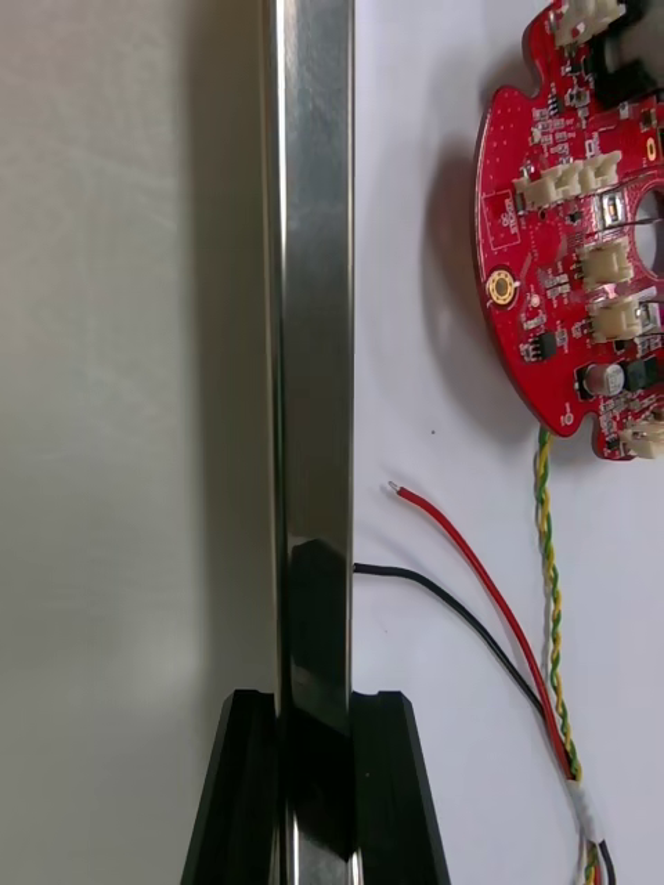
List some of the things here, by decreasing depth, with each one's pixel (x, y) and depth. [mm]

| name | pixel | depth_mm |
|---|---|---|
| green yellow twisted wire | [544, 522] | 148 |
| red circuit board | [537, 304] | 131 |

